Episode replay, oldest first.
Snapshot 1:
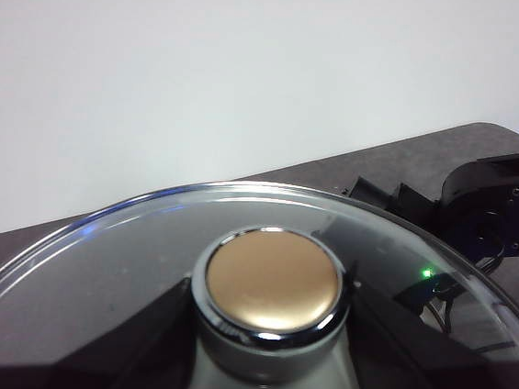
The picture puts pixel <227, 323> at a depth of 98 mm.
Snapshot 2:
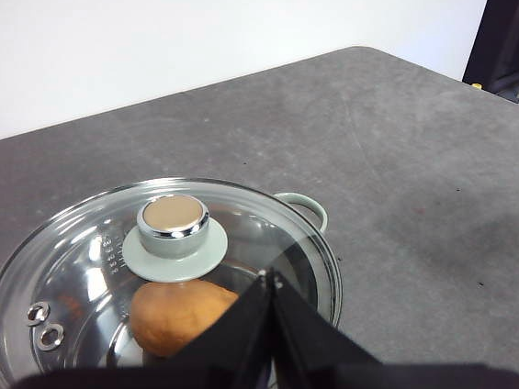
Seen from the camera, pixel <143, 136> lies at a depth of 720 mm.
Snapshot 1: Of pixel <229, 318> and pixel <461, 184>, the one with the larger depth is pixel <461, 184>.
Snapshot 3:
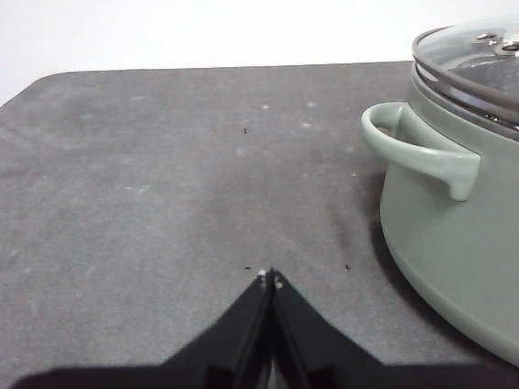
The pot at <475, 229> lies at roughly 197 mm from the camera.
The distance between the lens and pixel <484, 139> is 181 mm.
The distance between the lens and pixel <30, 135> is 514 mm.
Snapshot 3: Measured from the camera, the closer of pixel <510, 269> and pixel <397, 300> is pixel <510, 269>.
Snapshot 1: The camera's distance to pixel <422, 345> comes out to 84 mm.
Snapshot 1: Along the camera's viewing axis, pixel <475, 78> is 1064 mm out.
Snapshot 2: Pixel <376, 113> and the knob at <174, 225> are 632 mm apart.
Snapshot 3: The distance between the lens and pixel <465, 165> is 186 mm.
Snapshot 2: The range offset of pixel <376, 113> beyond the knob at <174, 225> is 539 mm.
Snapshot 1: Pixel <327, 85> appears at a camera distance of 918 mm.
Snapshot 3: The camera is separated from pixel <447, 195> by 204 mm.
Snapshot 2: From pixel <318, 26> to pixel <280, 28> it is 115 mm.
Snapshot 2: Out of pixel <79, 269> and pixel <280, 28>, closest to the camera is pixel <79, 269>.
